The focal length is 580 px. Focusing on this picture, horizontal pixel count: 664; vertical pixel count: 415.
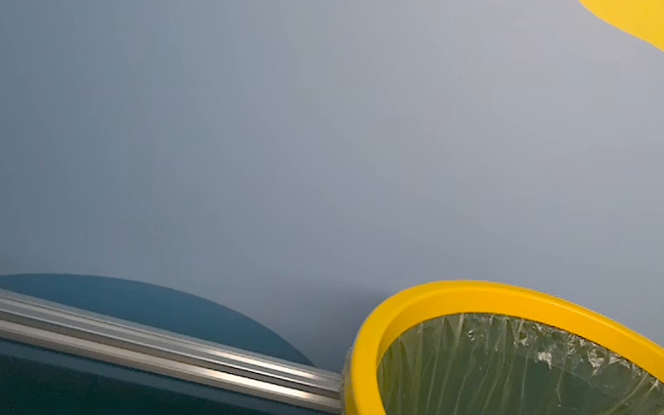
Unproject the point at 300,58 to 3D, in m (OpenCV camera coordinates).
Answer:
(-0.018, -0.110, 0.532)

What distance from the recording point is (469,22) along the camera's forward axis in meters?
0.503

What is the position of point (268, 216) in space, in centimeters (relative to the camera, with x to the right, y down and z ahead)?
(-5.4, 1.2, 58.6)

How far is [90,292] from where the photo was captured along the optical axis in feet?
2.079

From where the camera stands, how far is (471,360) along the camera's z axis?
0.389 meters

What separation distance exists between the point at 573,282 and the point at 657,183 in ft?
0.415

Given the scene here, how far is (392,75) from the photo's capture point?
526 mm

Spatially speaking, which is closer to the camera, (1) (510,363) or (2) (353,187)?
(1) (510,363)

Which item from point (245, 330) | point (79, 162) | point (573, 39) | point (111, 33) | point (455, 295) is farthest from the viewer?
point (245, 330)

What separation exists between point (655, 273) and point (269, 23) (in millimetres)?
428

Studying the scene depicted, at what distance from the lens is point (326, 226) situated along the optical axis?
1.911ft

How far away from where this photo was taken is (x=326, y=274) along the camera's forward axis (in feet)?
1.966

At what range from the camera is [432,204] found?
56.0 cm

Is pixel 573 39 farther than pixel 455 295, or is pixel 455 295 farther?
pixel 573 39

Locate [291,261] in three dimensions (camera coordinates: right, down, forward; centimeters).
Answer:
(-3.5, 5.3, 59.9)

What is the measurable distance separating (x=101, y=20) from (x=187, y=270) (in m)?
0.203

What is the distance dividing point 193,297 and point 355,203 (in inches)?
7.28

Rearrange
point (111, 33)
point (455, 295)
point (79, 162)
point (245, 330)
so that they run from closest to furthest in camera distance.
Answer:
point (455, 295) < point (111, 33) < point (79, 162) < point (245, 330)

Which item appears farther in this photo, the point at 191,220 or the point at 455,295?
the point at 191,220

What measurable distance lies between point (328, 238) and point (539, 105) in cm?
23.1

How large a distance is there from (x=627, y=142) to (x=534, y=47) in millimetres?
123

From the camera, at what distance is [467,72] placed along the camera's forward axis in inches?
20.31

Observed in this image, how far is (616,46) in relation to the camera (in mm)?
489
